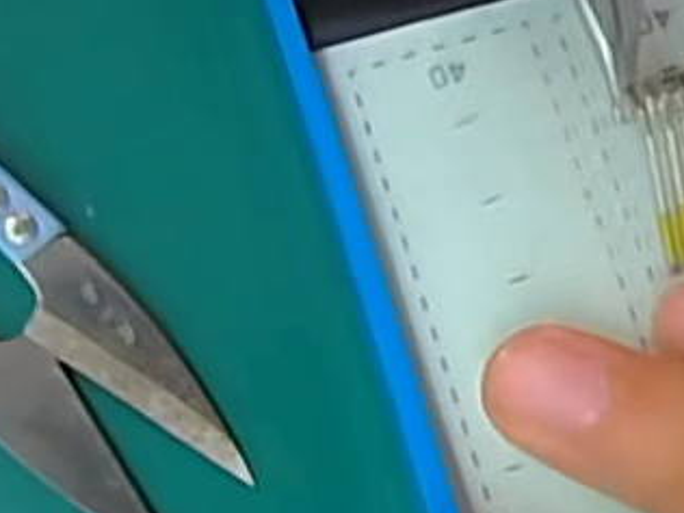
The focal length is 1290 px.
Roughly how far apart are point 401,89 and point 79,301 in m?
0.05

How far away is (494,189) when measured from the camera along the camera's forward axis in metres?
0.15

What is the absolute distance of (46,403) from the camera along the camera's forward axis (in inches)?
5.66

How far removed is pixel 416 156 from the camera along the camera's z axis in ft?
0.50

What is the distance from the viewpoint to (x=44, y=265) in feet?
0.48

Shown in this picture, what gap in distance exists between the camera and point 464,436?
0.14 m

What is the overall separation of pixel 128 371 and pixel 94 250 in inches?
0.60

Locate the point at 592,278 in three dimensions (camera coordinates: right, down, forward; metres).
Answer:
(0.028, 0.003, 0.150)

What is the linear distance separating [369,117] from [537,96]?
0.02 meters

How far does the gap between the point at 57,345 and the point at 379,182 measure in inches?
1.65

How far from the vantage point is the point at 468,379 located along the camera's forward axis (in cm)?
14.6

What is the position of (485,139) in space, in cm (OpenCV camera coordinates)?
(1.7, -1.4, 15.5)

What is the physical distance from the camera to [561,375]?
0.450 feet

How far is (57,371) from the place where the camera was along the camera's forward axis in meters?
0.14

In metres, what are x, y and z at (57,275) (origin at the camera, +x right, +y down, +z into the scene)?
(-0.033, 0.002, 0.147)

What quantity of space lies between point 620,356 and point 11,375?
0.07m

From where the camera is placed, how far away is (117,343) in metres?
0.15
